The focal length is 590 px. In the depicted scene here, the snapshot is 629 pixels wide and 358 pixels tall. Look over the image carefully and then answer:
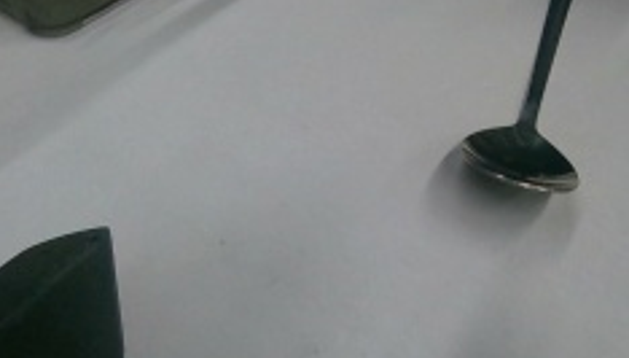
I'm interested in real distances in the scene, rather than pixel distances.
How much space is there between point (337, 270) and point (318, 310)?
0.013 meters

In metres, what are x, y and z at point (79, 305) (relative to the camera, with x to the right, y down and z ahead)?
(-0.031, 0.017, 0.077)

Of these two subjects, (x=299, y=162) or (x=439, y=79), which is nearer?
(x=299, y=162)

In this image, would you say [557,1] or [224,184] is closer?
[224,184]

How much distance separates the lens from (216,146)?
0.597 ft

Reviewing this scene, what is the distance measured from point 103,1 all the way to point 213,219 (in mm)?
102

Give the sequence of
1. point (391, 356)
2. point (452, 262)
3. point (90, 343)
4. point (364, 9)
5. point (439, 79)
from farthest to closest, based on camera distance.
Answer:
point (364, 9), point (439, 79), point (452, 262), point (391, 356), point (90, 343)

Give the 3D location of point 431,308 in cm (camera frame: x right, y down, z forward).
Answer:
(3.1, 3.4, 15.1)

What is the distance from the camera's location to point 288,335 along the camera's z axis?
0.468ft

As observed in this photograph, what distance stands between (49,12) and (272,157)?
9.2 cm

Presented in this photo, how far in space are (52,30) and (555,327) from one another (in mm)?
187

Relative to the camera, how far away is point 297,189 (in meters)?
0.173

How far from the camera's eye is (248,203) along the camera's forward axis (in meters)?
0.169

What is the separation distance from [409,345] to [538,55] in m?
0.141

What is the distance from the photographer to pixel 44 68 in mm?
198

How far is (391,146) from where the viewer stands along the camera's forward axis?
7.44 inches

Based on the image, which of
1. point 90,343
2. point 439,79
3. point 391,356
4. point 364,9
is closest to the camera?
point 90,343

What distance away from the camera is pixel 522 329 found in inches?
5.87

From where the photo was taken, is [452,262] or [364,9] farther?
[364,9]

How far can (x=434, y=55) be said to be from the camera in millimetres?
223

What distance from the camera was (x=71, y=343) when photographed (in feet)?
0.247

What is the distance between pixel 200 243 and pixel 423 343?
0.211 ft

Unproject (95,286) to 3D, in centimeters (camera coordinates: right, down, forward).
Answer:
(-3.0, 1.5, 8.0)
